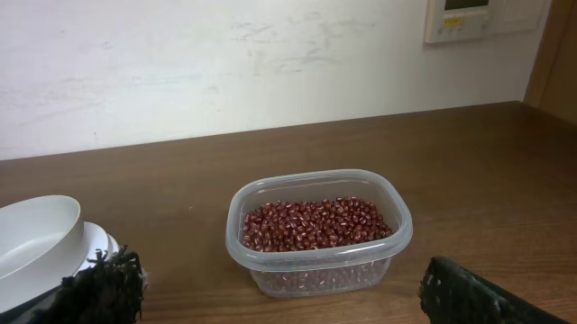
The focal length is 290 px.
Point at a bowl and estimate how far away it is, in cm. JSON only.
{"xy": [299, 274], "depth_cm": 24.2}
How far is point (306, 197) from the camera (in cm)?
32.1
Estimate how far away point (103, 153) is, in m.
0.596
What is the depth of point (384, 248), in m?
0.225
